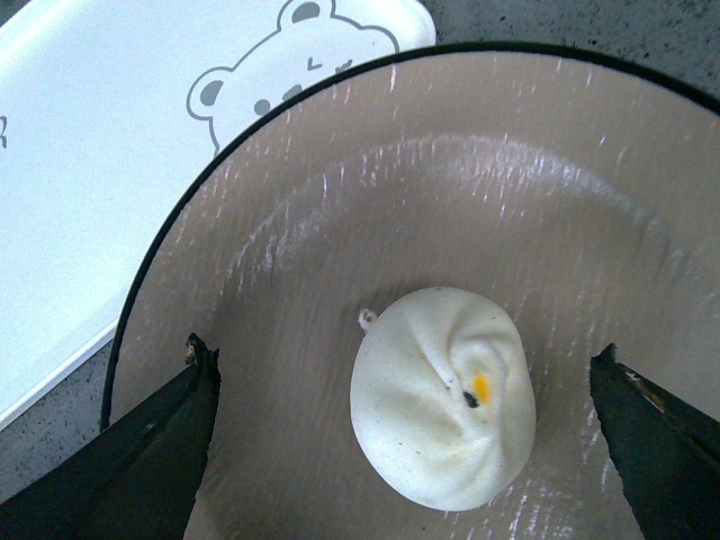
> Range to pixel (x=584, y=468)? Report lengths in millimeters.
~126 mm
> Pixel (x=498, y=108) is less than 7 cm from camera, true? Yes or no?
no
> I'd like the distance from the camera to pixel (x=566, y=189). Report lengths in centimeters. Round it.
~14 cm
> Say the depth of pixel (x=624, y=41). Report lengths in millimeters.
~185 mm
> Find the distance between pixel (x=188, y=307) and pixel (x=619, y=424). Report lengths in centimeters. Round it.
~14 cm
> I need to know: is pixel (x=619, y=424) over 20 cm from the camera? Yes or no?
no
